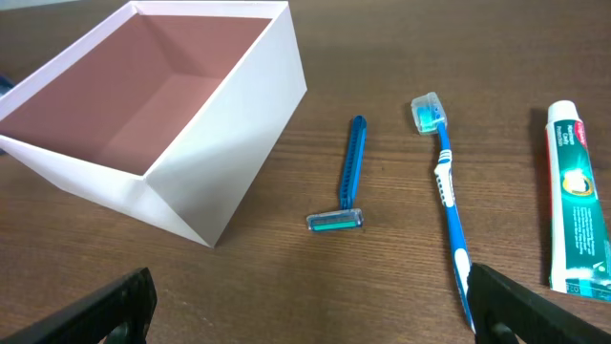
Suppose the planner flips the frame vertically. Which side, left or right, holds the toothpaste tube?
right
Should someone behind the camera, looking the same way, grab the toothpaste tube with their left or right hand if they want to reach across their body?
left
